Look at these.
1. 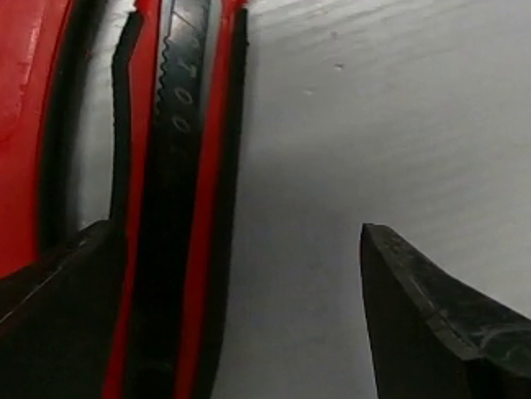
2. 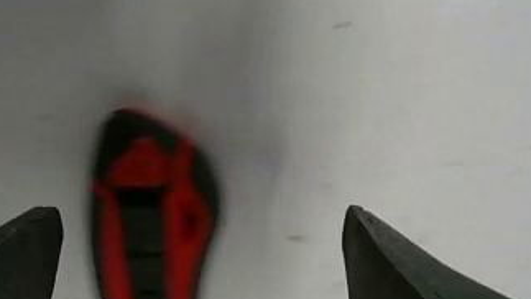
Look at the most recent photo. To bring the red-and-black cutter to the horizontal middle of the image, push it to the right.
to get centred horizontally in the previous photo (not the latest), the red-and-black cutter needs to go right.
